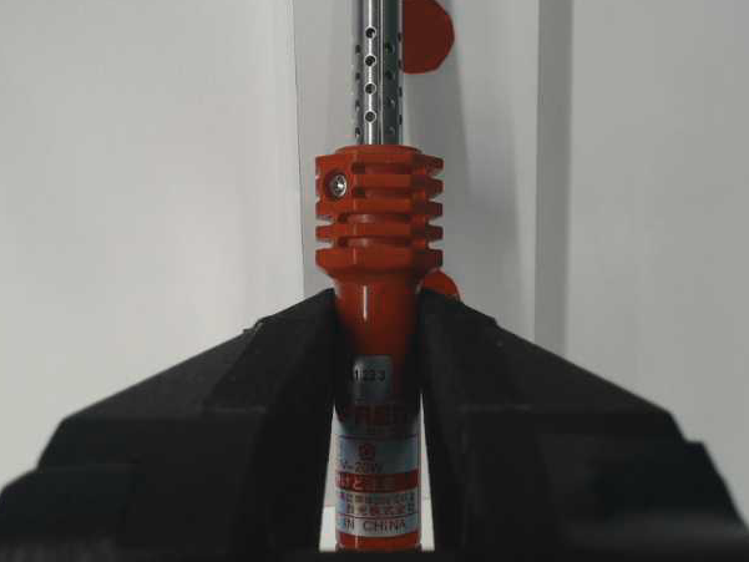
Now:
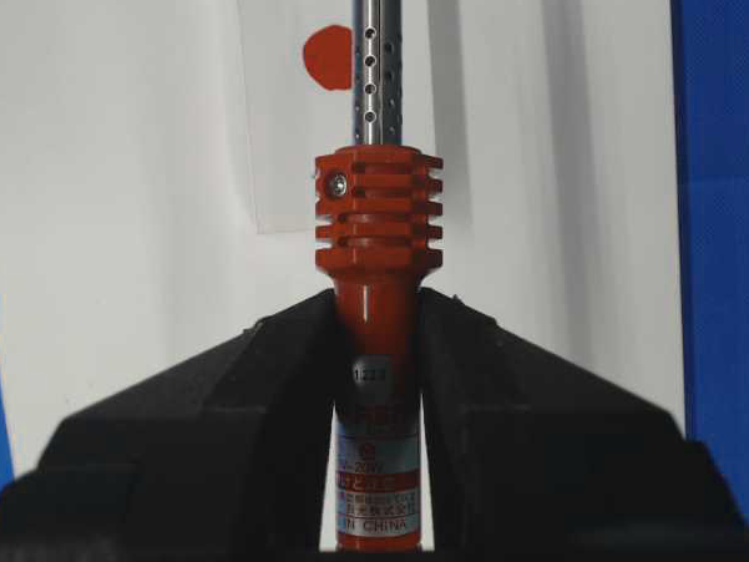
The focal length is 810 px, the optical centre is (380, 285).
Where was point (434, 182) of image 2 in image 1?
on the gripper
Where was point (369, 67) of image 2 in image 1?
moved
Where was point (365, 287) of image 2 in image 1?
moved
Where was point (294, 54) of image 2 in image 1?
hidden
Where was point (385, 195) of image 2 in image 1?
moved
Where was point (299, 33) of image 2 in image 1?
hidden
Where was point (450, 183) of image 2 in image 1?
hidden
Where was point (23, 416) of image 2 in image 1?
out of view
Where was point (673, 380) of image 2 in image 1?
out of view
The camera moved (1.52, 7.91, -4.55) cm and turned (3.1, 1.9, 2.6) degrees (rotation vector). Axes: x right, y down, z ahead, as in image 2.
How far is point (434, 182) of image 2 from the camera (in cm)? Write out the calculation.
Same point in image 1: it moves with the camera, so can't triangulate
Depth ≈ 15.5 cm
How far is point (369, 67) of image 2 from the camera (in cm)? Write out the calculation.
Same point in image 1: it moved, so can't triangulate
Depth ≈ 15.4 cm
